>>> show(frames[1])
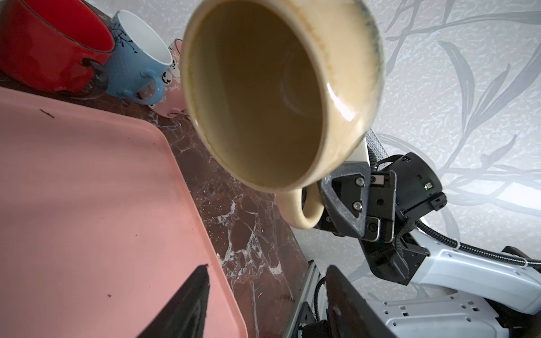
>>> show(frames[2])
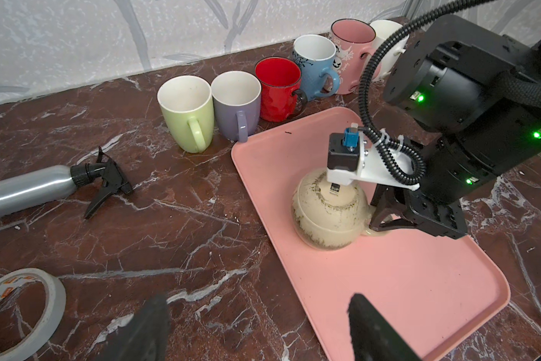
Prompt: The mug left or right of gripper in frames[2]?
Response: Left.

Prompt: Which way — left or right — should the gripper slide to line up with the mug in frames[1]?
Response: Left.

